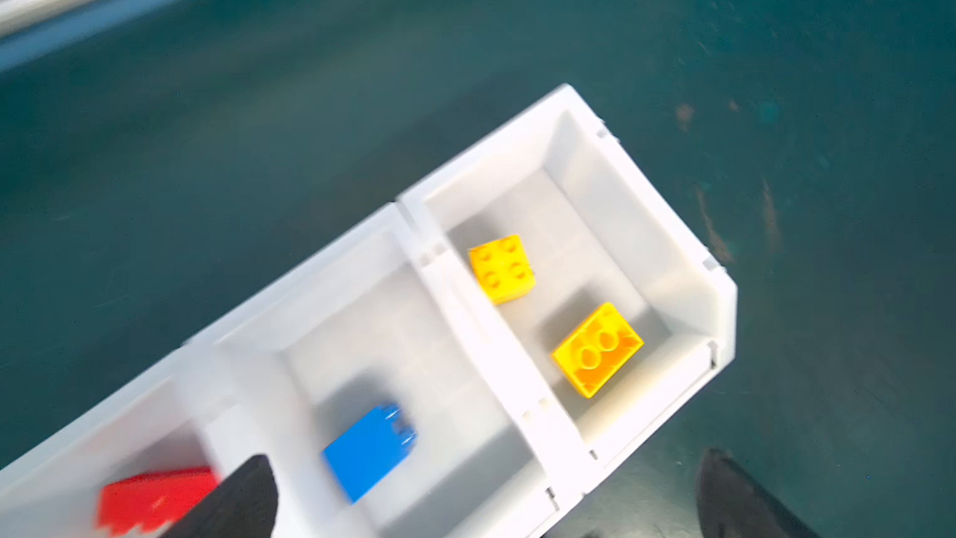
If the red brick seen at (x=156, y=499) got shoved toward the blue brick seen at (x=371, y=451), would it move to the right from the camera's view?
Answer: Yes
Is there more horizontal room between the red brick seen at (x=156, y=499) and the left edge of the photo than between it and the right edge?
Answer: No
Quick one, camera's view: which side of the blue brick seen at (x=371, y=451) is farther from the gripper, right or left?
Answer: Left
